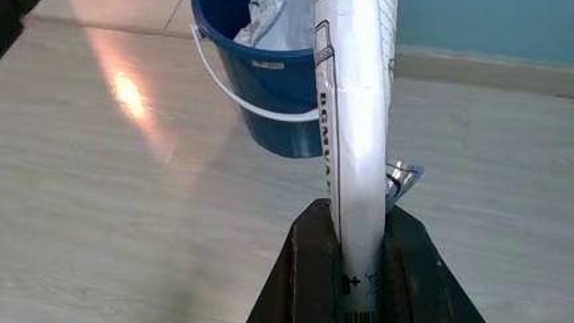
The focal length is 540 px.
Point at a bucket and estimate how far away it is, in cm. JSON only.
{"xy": [273, 83], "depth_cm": 74.6}
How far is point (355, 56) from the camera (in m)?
0.084
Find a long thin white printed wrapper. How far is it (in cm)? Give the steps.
Pixel: (348, 52)
Edges: (319, 104), (384, 101)
Span in pixels = sqrt((384 - 319)^2 + (104 - 101)^2) = 65 px
Physical span: about 1.1 cm
Distance from the camera = focal length * physical span / span in pixels = 540 * 1.1 / 65 = 9.1 cm
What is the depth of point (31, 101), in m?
1.073
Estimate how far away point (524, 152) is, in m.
0.897
